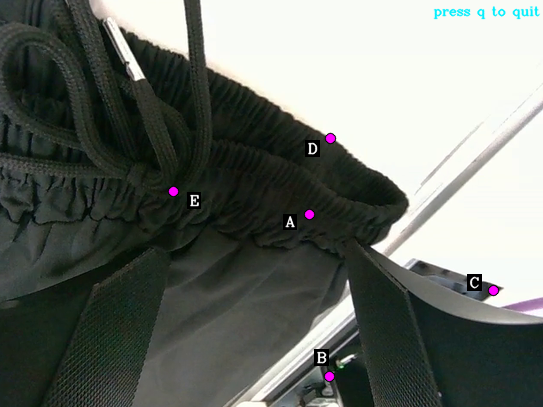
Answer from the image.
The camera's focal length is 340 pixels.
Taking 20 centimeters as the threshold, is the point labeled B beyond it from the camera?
yes

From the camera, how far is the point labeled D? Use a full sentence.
The distance from the camera to the point labeled D comes out to 13.3 centimeters.

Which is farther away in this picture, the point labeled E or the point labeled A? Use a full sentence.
Of the point labeled E and the point labeled A, the one farther from the camera is the point labeled A.

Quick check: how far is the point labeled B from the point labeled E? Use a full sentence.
distance from the point labeled B to the point labeled E is roughly 21.7 centimeters

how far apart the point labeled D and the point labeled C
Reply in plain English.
Straight-line distance, the point labeled D to the point labeled C: 23.4 centimeters.

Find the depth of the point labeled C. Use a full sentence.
The point labeled C lies at roughly 27.4 centimeters from the camera.

